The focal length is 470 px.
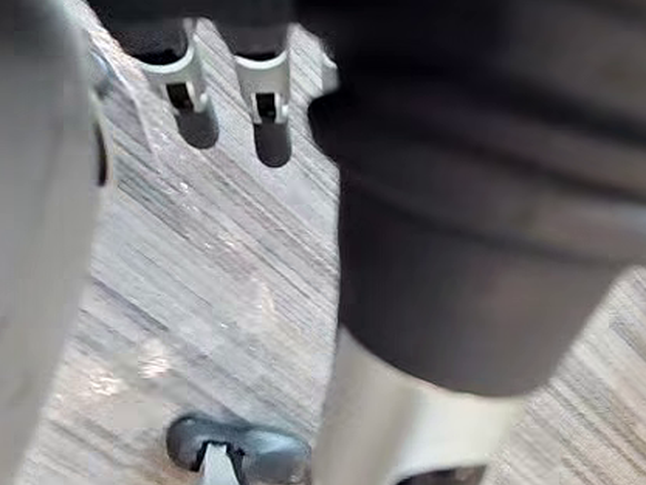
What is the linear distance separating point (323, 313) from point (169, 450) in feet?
0.806

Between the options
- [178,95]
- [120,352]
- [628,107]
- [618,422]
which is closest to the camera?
[628,107]

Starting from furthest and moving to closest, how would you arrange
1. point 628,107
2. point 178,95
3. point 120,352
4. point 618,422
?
1. point 618,422
2. point 120,352
3. point 178,95
4. point 628,107

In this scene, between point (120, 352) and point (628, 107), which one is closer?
point (628, 107)

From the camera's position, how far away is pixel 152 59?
0.483 feet

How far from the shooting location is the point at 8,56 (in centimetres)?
14.0

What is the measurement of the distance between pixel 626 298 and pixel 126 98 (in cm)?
79.7

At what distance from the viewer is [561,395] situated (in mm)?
750

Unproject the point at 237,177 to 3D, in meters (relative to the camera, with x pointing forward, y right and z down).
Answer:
(0.566, -0.103, -0.079)

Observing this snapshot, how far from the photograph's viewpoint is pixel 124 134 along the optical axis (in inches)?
20.90

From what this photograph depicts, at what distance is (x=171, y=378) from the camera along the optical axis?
0.581 meters

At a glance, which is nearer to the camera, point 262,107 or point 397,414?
point 397,414

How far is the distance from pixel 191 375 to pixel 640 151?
0.597 m

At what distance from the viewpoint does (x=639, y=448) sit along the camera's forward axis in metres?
0.815

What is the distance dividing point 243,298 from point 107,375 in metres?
0.180

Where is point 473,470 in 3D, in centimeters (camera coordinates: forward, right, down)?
(6.7, 2.1, 3.2)

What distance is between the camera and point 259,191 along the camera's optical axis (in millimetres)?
575

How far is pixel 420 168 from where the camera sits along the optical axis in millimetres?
50

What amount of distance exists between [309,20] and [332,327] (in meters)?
0.582

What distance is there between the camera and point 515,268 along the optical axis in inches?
2.09

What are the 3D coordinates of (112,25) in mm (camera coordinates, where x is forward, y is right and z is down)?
(108, -49, -51)

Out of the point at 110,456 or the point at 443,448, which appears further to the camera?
the point at 110,456

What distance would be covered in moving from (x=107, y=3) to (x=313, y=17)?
5.8 centimetres
